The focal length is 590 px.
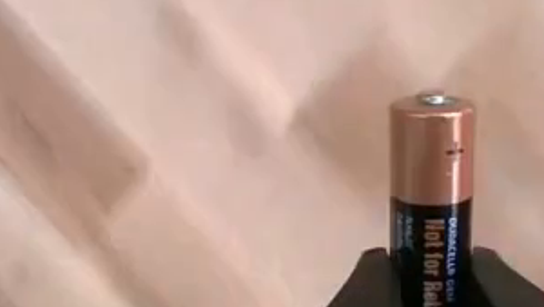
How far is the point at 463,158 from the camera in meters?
0.090

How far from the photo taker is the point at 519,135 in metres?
0.151

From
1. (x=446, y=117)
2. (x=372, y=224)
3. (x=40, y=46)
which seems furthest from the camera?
(x=40, y=46)

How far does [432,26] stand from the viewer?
0.504ft

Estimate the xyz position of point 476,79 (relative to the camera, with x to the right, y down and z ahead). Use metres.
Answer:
(0.055, -0.020, 0.152)

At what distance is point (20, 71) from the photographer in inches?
7.87

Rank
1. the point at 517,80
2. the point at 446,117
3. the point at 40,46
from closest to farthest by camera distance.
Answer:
the point at 446,117 < the point at 517,80 < the point at 40,46

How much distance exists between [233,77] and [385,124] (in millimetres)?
46

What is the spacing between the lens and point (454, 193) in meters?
0.090

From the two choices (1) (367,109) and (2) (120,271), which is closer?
(1) (367,109)

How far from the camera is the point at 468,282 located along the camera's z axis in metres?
0.089

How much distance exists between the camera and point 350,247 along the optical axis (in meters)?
0.174

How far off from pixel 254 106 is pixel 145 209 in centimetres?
5.0

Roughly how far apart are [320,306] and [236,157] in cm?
5.2

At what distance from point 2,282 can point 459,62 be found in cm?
17.0

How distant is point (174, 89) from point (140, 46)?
0.053ft

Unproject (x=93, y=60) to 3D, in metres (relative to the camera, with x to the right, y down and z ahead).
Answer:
(-0.052, -0.027, 0.191)

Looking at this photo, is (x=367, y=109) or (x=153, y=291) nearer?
(x=367, y=109)

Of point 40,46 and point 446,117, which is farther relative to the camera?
point 40,46

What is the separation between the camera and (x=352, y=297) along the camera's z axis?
0.272 feet

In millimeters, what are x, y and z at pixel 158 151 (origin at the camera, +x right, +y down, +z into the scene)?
(-33, 0, 189)

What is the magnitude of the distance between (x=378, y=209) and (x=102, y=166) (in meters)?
0.088

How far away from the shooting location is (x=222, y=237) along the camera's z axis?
18.8cm
